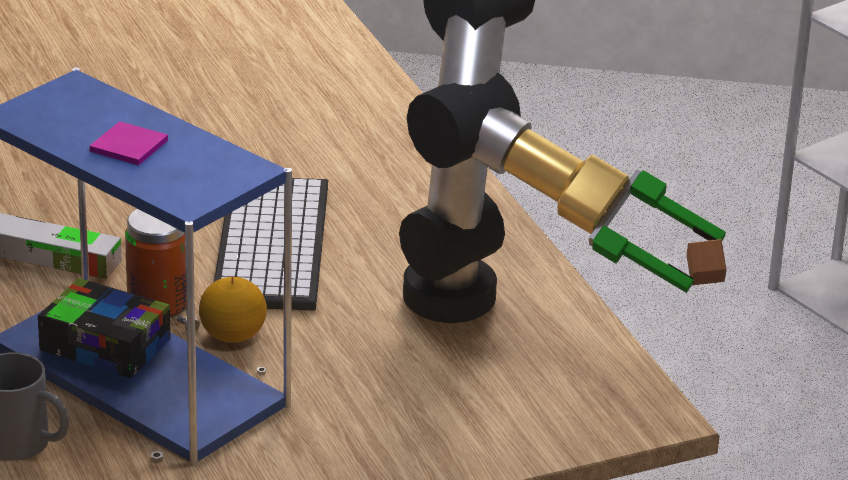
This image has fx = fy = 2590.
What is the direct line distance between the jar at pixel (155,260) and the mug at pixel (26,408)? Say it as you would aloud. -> One foot.
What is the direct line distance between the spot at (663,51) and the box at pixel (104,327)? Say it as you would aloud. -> Eight feet.
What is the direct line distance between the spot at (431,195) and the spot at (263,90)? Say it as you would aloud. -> Two feet.
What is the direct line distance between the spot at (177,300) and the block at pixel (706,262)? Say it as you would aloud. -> Two feet.
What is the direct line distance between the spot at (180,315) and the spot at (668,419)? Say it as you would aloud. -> Two feet.
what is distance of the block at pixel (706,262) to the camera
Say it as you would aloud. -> Nine feet.
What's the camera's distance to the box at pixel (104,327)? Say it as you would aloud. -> Ten feet.
